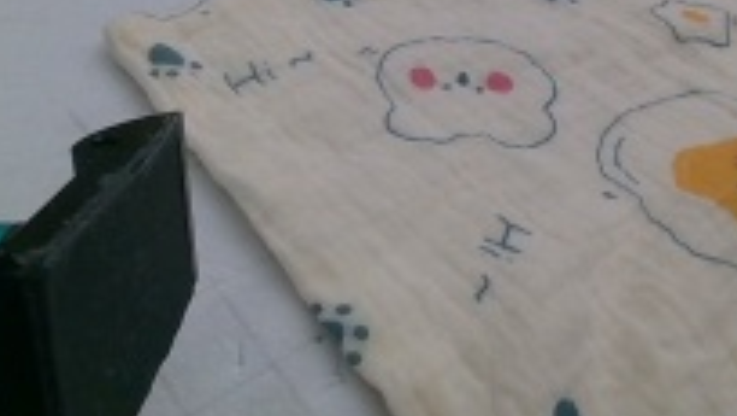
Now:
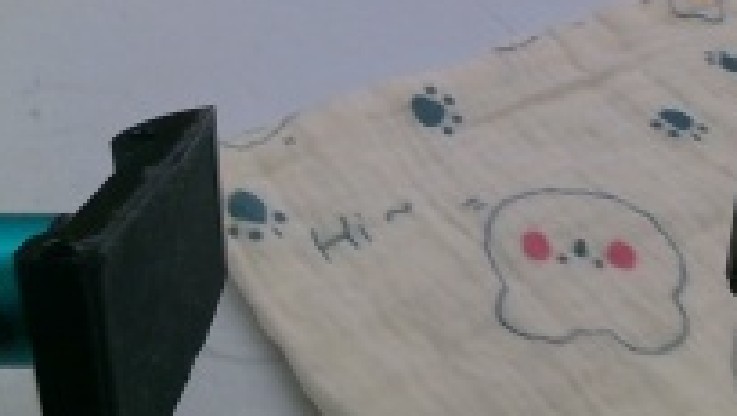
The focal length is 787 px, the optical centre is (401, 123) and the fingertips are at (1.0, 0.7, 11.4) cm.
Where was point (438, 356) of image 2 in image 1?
[333, 153]
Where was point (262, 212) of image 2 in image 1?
[179, 60]
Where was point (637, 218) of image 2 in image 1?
[515, 56]
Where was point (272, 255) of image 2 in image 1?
[189, 89]
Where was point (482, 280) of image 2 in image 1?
[373, 102]
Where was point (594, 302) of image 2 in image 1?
[473, 114]
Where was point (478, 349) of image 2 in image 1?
[368, 148]
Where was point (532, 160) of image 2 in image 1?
[422, 20]
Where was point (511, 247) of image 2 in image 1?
[399, 79]
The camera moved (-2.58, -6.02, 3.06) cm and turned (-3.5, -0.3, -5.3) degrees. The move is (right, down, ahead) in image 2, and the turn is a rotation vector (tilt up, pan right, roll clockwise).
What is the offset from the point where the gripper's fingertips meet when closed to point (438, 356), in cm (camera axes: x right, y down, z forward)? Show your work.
In image 1: (333, 153)
Lens distortion: small
Corrected for the turn = (333, 153) rotated by (3.5, 0.3, 5.3) degrees = (337, 99)
Disparity in y = 99 - 356 = -257 px
Pixels from centre = 99 - 123 = -24 px
Depth = (focal length · move down - pixels from centre · move ahead) / disparity = (787 · (-6.02) - (-24) · 3.06) / (-257) = (-4737.74 - (-73.44)) / (-257) = -4664.3 / (-257) = 18.1 cm
Right of the camera = (x - centre x) · depth / focal length = (438 - 401) · 18.1 / 787 = 0.9 cm
Down from the camera = (y - centre y) · depth / focal length = (356 - 123) · 18.1 / 787 = 5.4 cm
From the fingertips = (right, down, depth) - fingertips = (0.9, 5.4, 18.1) - (1.0, 0.7, 11.4) = (-0.1, 4.7, 6.7) cm
Would the fingertips close on that exact spot? no
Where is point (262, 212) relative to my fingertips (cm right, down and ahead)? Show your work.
In image 1: (179, 60)
Lens distortion: small
Corrected for the turn = (179, 60) rotated by (3.5, 0.3, 5.3) degrees = (191, -9)
Disparity in y = -9 - 212 = -221 px
Pixels from centre = -9 - 123 = -132 px
Depth = (focal length · move down - pixels from centre · move ahead) / disparity = (787 · (-6.02) - (-132) · 3.06) / (-221) = (-4737.74 - (-403.92)) / (-221) = -4333.82 / (-221) = 19.6 cm
Right of the camera = (x - centre x) · depth / focal length = (262 - 401) · 19.6 / 787 = -3.5 cm
Down from the camera = (y - centre y) · depth / focal length = (212 - 123) · 19.6 / 787 = 2.2 cm
From the fingertips = (right, down, depth) - fingertips = (-3.5, 2.2, 19.6) - (1.0, 0.7, 11.4) = (-4.5, 1.5, 8.2) cm
Would the fingertips close on that exact spot? no
